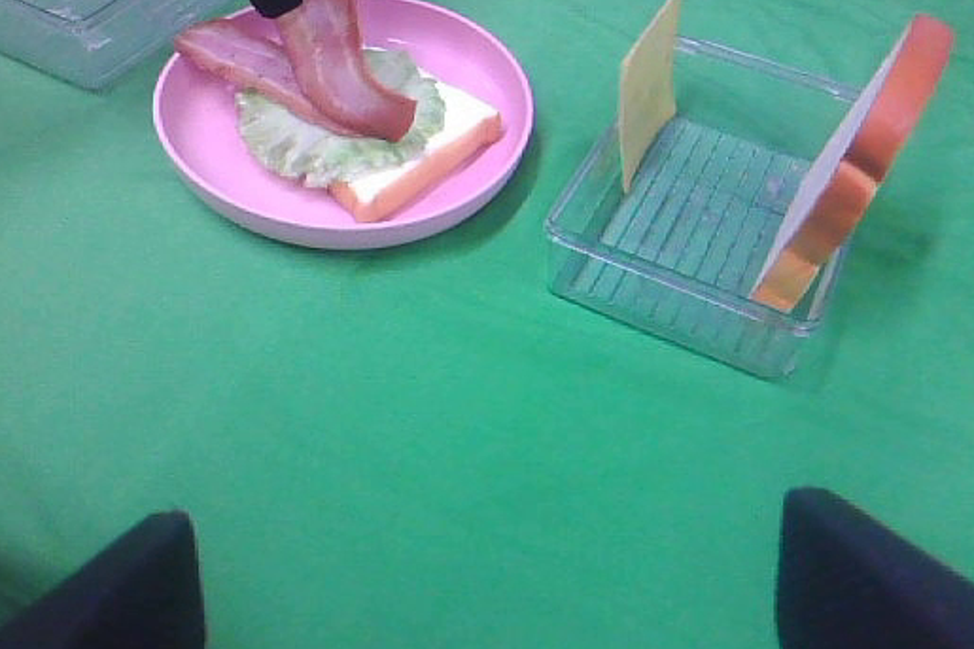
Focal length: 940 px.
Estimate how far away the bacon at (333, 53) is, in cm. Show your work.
Physical size ≈ 8.4 cm
Opposite edges: (303, 1), (382, 137)
Size in pixels = √((382 − 303)² + (137 − 1)²) = 157 px
Depth = focal length × physical size / size in pixels = 940 × 8.4 / 157 = 50.3 cm
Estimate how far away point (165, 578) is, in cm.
10.5
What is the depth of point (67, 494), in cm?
38.7
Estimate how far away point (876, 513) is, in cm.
40.6
